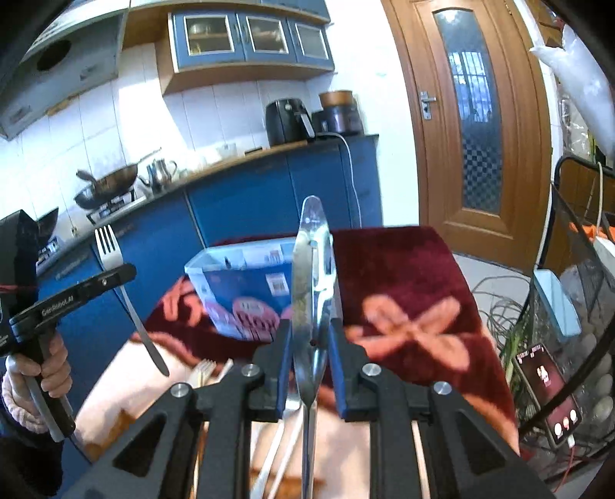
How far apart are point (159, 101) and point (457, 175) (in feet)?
5.801

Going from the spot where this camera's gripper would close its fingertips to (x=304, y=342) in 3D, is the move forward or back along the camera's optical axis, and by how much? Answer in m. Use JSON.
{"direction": "back", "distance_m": 0.027}

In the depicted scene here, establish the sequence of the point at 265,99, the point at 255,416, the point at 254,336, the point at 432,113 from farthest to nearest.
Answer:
the point at 265,99 → the point at 432,113 → the point at 254,336 → the point at 255,416

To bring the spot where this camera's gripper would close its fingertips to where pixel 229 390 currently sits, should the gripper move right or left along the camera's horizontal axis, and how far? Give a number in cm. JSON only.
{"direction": "left", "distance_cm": 2.6}

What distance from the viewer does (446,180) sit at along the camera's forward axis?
119.7 cm

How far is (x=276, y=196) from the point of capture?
99.5cm

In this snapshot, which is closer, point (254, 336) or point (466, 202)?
point (254, 336)

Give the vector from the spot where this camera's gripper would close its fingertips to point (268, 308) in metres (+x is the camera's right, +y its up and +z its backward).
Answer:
(-0.045, -0.011, -0.130)

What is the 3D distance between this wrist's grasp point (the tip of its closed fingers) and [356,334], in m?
0.195

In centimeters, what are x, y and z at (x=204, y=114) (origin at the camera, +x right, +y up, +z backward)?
(-60.4, 88.5, -106.8)

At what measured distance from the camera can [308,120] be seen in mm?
1119

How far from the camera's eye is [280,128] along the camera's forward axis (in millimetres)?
1142

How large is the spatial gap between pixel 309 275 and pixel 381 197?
167.4 cm

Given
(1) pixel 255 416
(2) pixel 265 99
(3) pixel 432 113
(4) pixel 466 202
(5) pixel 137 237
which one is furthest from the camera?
(2) pixel 265 99

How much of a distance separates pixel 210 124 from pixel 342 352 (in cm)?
146.9

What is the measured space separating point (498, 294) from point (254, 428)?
53.81 inches

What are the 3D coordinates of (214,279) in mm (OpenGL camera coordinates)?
(-112, -16, -266)

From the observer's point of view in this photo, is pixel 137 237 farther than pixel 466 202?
No

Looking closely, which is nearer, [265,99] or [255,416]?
[255,416]

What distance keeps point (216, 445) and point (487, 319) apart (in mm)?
1247

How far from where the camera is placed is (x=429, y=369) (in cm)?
21.3

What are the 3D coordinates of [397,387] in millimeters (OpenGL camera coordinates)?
(28, -39, -64)

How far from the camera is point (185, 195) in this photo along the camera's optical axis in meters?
0.721

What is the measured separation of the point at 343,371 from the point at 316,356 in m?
0.029

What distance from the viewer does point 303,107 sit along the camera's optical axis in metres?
1.141

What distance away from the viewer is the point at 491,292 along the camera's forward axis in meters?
1.015

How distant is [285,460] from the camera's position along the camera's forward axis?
0.531 feet
